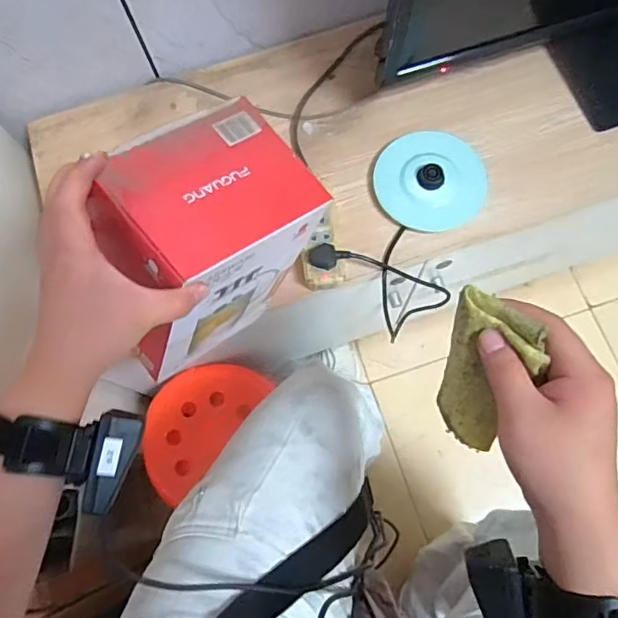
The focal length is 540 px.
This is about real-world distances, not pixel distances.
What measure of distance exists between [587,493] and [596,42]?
2.396 ft

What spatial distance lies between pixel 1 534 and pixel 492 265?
840 mm

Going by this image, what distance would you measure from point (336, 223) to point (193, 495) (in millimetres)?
397

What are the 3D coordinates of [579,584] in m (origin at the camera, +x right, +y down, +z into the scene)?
(0.148, 0.152, 0.295)

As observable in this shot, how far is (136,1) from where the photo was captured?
0.712 meters

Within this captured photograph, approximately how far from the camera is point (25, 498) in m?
0.342

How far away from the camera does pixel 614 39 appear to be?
0.771m

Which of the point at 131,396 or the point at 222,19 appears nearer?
the point at 222,19

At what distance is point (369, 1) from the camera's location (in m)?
0.833

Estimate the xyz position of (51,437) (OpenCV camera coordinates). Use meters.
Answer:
(-0.172, 0.086, 0.360)

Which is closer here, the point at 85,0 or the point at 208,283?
the point at 208,283

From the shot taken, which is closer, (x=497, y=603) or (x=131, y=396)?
(x=497, y=603)

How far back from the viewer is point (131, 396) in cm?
94.5

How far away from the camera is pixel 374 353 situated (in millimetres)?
1164

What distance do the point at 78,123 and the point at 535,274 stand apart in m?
0.974

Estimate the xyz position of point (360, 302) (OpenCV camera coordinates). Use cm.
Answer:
(10.0, -1.3, 104.7)

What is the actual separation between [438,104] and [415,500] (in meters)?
0.757

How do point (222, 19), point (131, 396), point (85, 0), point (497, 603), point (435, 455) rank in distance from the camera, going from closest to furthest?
point (497, 603) < point (85, 0) < point (222, 19) < point (131, 396) < point (435, 455)

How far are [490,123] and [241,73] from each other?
39.4 centimetres

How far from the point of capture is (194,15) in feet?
2.511

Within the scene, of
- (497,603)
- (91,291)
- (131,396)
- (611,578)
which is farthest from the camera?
(131,396)

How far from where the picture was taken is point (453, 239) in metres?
0.749

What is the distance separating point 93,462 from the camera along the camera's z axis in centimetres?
37.3
